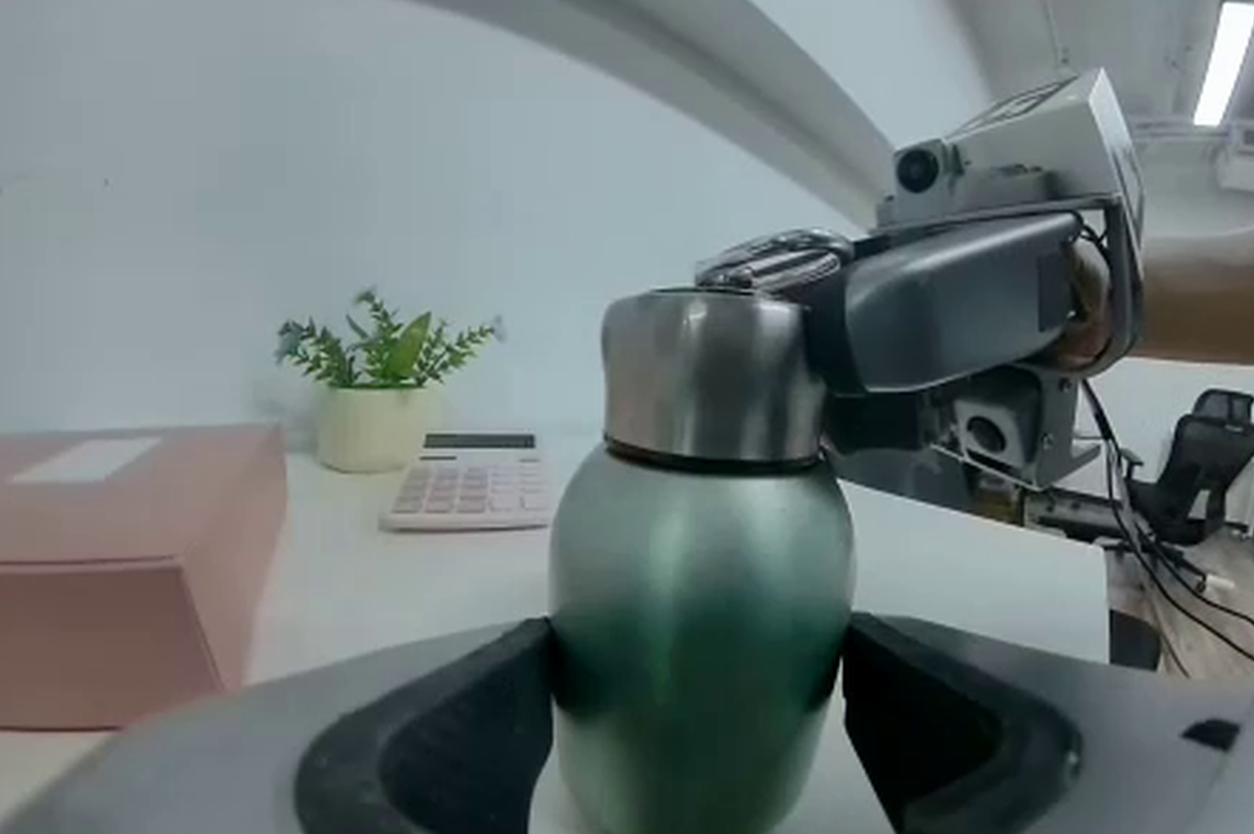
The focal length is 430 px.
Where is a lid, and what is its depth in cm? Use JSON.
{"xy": [710, 378], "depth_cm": 6.8}
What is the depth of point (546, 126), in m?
0.52
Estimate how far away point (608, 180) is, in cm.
60.0
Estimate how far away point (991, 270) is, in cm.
7.2
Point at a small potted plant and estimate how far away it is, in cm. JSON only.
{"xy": [384, 398], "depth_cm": 35.0}
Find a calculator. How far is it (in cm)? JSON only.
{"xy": [472, 480], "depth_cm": 30.3}
